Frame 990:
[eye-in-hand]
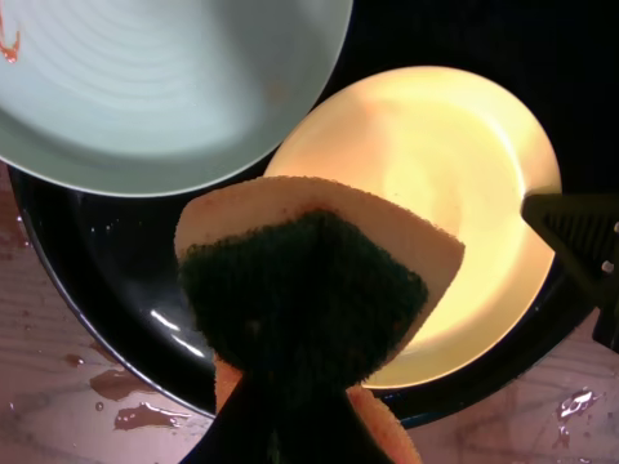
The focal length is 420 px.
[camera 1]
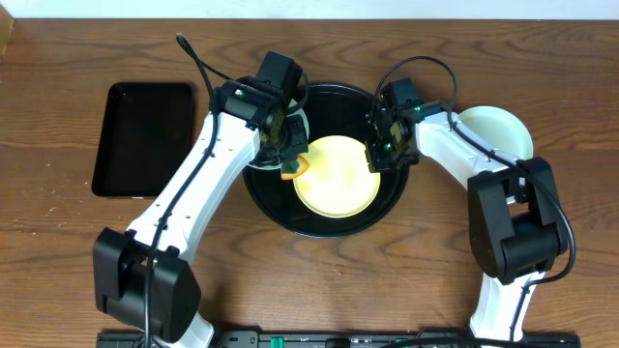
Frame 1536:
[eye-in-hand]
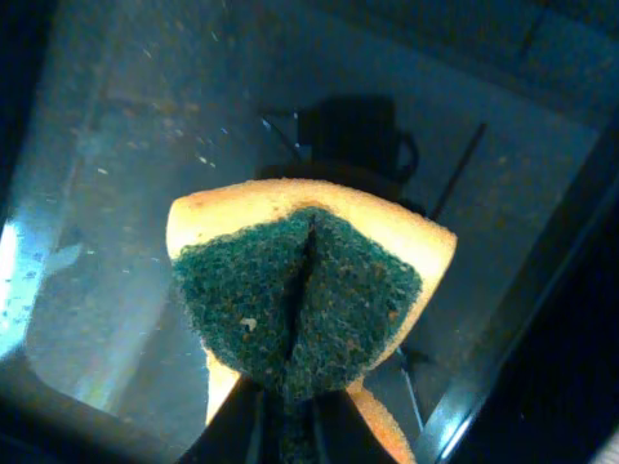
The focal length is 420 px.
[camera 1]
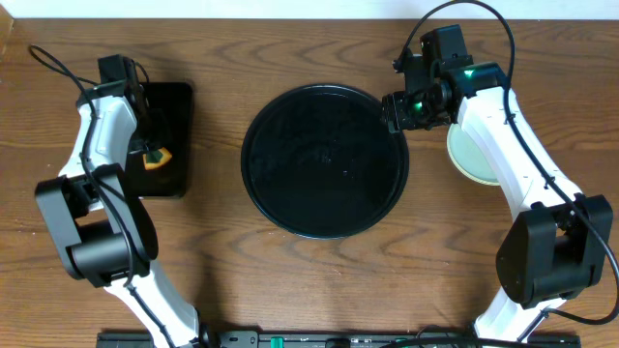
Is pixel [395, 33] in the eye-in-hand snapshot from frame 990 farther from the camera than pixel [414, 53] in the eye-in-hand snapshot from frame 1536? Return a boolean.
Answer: True
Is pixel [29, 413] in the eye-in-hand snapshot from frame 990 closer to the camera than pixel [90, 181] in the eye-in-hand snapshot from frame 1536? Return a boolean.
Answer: False
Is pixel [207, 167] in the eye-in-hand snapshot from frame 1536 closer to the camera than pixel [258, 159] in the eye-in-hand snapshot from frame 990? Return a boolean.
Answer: True
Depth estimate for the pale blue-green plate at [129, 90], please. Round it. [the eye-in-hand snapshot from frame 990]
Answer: 18 cm
